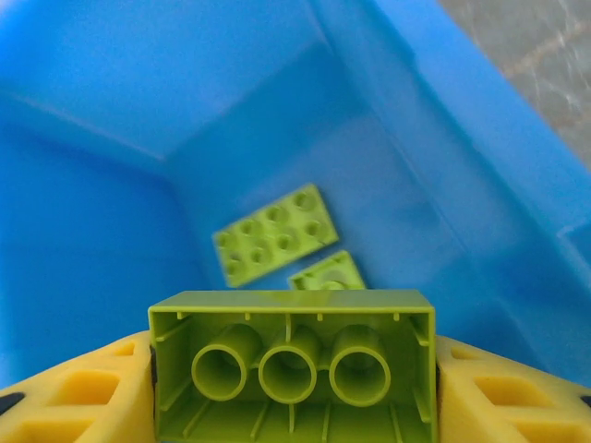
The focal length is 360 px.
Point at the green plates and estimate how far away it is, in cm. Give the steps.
Pixel: (274, 245)
Edge pixels: (260, 210), (286, 264)
Size in the image = √((286 − 260)² + (264 − 210)²) = 60 px
Physical size ≈ 3.1 cm
Depth = focal length × physical size / size in the image = 360 × 3.1 / 60 = 18.6 cm
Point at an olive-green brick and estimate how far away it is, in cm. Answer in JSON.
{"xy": [291, 360], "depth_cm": 8.6}
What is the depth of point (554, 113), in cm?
15.8
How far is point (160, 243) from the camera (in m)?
0.181
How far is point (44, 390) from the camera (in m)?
0.065
